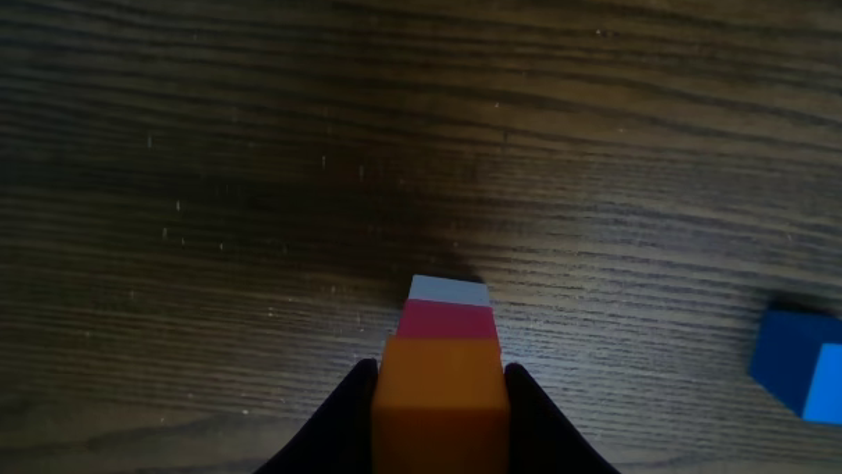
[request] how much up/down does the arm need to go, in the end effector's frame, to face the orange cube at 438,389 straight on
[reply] up: 1 cm
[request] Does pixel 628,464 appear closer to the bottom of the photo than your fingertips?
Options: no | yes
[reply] yes
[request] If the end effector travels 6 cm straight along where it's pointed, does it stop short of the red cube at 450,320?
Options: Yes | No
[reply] No
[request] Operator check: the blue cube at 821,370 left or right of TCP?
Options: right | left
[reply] right
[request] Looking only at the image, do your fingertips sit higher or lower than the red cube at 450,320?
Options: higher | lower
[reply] lower
